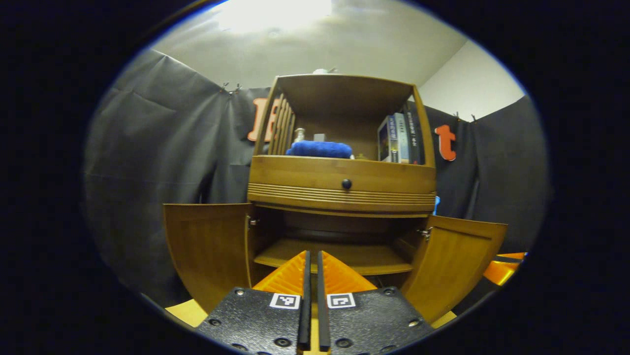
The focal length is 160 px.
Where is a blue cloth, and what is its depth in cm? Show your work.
Pixel: (320, 149)
Opposite edges: (290, 147), (352, 151)
Size in pixels = √((352 − 290)² + (151 − 147)²) = 62 px
Physical size ≈ 17.8 cm
Depth = focal length × physical size / size in pixels = 160 × 17.8 / 62 = 45.9 cm
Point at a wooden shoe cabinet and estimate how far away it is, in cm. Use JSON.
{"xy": [339, 182], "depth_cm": 39.2}
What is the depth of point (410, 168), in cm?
36.9
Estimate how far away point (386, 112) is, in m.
0.658
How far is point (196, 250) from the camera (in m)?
0.213
